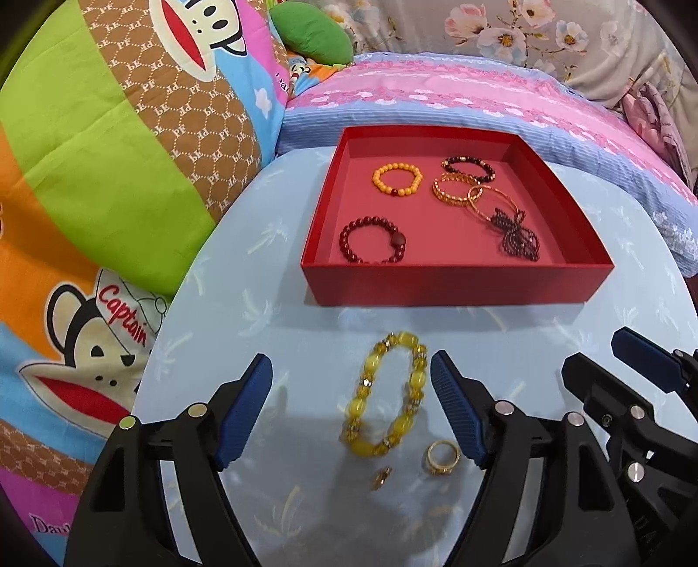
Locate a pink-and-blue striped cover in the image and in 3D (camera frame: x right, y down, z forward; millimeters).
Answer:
(436,96), at (170, -362, 408)

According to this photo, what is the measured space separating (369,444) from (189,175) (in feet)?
1.013

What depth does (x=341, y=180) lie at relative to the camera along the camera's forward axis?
28.5 cm

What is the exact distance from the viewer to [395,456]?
135 millimetres

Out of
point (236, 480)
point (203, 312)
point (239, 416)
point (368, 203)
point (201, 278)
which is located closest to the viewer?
point (239, 416)

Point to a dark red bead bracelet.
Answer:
(374,241)

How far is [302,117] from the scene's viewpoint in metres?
0.404

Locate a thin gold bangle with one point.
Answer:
(493,203)

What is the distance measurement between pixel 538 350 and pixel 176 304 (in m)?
0.315

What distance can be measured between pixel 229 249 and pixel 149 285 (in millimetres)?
100

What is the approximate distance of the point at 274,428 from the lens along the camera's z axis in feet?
0.500

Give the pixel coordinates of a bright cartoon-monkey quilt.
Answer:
(109, 144)

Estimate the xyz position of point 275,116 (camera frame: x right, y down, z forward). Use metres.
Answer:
(-0.128, -0.291, 0.389)

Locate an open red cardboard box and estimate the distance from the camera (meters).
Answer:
[454, 284], 0.164 meters

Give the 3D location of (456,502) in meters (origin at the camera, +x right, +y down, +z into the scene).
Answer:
(0.063, 0.130, 0.110)

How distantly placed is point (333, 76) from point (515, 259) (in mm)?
716

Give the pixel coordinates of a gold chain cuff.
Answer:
(454, 189)

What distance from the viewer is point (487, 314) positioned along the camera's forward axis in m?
0.180

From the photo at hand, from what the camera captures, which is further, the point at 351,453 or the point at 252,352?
the point at 252,352

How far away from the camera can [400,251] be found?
0.726 feet

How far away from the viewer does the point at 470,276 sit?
156mm

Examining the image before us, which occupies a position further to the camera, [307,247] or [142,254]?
[142,254]

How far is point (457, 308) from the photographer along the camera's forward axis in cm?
18.7
